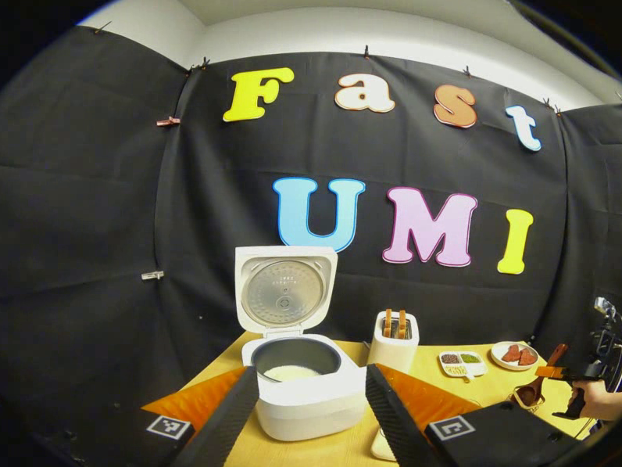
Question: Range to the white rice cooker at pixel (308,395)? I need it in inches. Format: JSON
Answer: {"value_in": 12.7}

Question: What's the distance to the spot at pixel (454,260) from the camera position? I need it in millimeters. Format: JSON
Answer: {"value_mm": 736}

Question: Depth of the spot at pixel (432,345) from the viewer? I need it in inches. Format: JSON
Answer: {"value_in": 29.0}

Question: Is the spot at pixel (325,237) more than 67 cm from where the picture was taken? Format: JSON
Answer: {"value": true}

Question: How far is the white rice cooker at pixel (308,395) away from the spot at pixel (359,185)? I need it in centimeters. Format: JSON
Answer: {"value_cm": 72.8}

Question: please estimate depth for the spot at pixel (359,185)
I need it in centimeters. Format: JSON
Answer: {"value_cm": 83.9}

